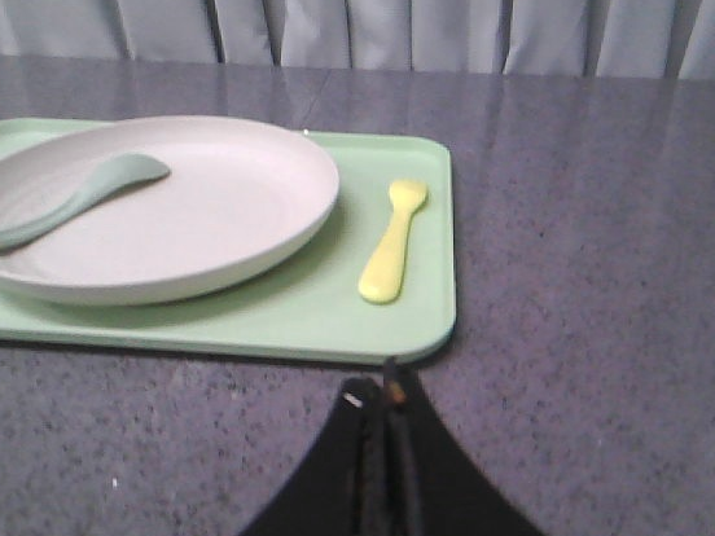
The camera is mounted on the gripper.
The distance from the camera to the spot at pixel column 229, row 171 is 46.4 cm.
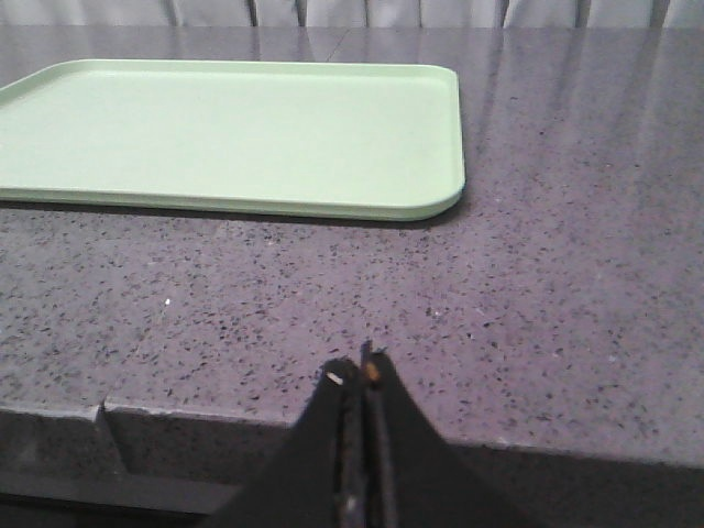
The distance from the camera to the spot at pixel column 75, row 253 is 26.9 cm.
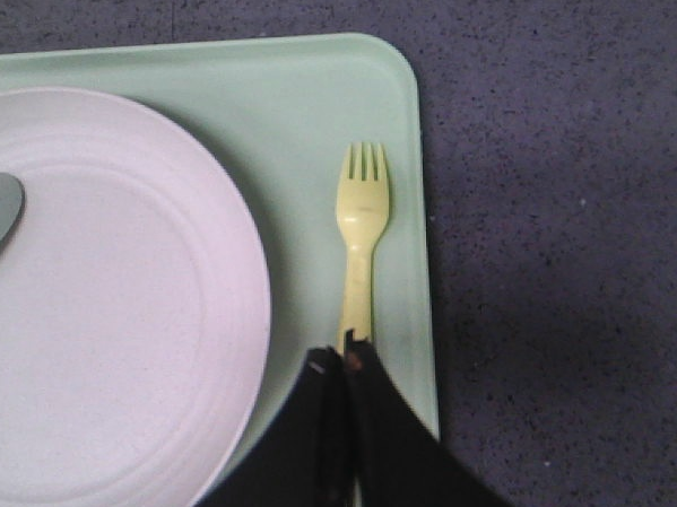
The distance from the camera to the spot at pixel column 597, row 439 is 25.1 cm.
